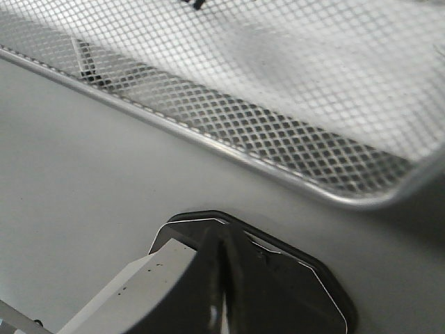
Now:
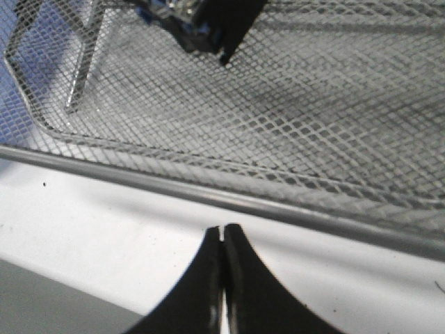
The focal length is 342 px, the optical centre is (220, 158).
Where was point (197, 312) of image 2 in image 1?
on the gripper
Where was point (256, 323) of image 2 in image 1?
on the gripper
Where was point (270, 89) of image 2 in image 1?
out of view
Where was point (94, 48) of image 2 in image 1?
out of view
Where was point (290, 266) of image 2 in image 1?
[319, 36]
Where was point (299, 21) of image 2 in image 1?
out of view
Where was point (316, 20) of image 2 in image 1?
out of view
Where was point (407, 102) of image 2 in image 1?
out of view
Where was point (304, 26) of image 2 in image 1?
out of view
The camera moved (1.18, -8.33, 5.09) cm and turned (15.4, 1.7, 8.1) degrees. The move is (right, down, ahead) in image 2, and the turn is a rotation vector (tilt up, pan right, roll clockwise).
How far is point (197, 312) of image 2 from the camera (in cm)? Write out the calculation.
Same point in image 1: it moves with the camera, so can't triangulate
Estimated depth ≈ 6.7 cm
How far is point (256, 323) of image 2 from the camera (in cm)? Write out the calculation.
Same point in image 1: it moves with the camera, so can't triangulate
Estimated depth ≈ 6.2 cm
